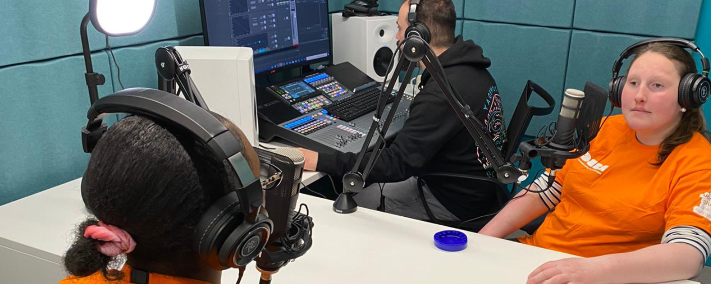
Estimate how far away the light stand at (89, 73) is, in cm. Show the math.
Opposite edges: (82, 18), (99, 98)
True span across the line of sight ≈ 21.4 cm
Span in the image = √((99 - 82)² + (98 - 18)²) = 82 px
Focal length ≈ 540 px
Distance from the camera = focal length × true span / span in the image = 540 × 21.4 / 82 = 140.9 cm
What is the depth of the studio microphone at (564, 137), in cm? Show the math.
Opposite edges: (580, 90), (553, 175)
True span across the line of sight ≈ 18.2 cm
Span in the image = √((580 - 553)² + (175 - 90)²) = 89 px
Distance from the camera = focal length × true span / span in the image = 540 × 18.2 / 89 = 110.4 cm
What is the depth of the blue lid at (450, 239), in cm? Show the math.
Opposite edges: (433, 241), (468, 241)
True span across the line of sight ≈ 8.0 cm
Span in the image = 468 - 433 = 35 px
Distance from the camera = focal length × true span / span in the image = 540 × 8.0 / 35 = 123.4 cm
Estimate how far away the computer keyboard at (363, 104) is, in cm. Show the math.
Opposite edges: (337, 118), (393, 95)
True span across the line of sight ≈ 24.4 cm
Span in the image = √((393 - 337)² + (118 - 95)²) = 61 px
Distance from the camera = focal length × true span / span in the image = 540 × 24.4 / 61 = 216.0 cm
